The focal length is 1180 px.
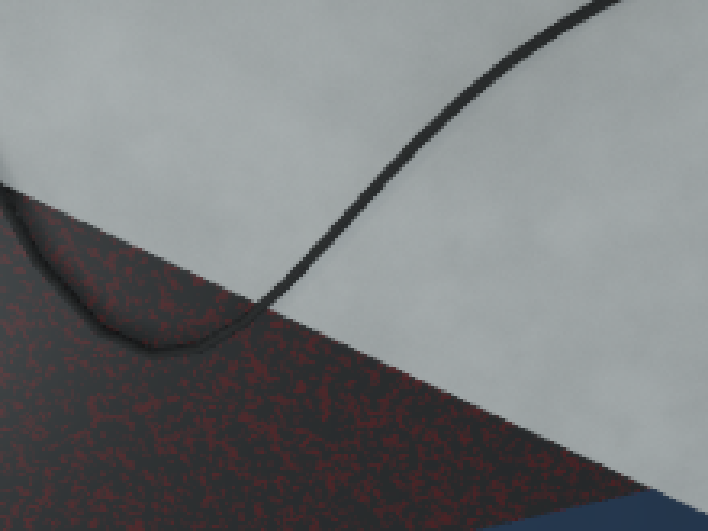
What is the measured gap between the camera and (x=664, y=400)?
422 mm

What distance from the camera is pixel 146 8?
1.211 feet

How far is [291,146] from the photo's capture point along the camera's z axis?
1.270ft

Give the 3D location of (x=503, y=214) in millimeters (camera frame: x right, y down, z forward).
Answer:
(50, -17, 392)

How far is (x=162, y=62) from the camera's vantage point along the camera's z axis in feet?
1.238

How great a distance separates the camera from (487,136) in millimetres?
379

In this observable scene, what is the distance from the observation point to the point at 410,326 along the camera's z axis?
1.366ft

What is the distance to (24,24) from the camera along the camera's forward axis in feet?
1.232

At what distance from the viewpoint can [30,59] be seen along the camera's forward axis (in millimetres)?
381

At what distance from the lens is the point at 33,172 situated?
1.313ft
